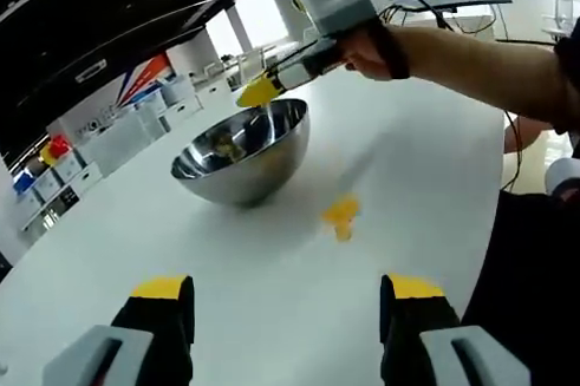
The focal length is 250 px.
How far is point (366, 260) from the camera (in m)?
0.199
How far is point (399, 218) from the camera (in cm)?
22.2
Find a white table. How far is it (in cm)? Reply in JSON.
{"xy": [292, 261], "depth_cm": 23.0}
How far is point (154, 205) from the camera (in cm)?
46.0
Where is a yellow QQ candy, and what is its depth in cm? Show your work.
Pixel: (343, 216)
Opposite edges: (332, 227), (359, 207)
Size in the image = sqrt((359 - 332)^2 + (227 - 207)^2) = 34 px
Physical size: about 3.6 cm
Depth = focal length * physical size / size in the image = 250 * 3.6 / 34 = 26.5 cm
